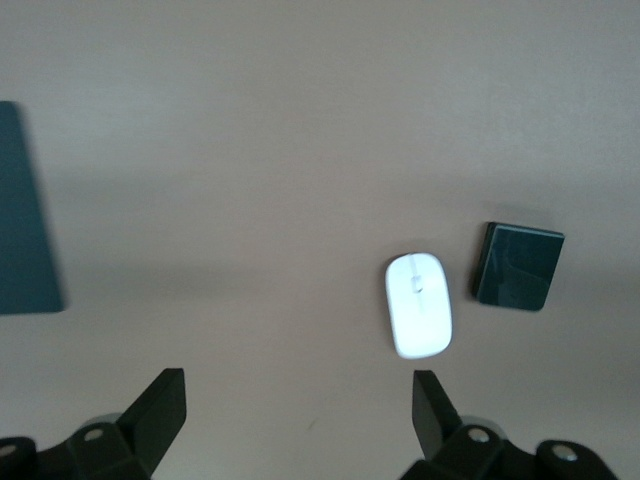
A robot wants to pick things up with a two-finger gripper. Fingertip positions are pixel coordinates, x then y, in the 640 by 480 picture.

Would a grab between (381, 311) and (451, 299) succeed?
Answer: Yes

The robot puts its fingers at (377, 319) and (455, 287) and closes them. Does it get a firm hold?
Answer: Yes

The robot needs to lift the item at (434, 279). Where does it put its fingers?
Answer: [[377, 310], [454, 297]]

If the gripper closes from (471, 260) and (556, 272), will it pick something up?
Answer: Yes

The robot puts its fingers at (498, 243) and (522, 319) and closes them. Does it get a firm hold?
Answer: No

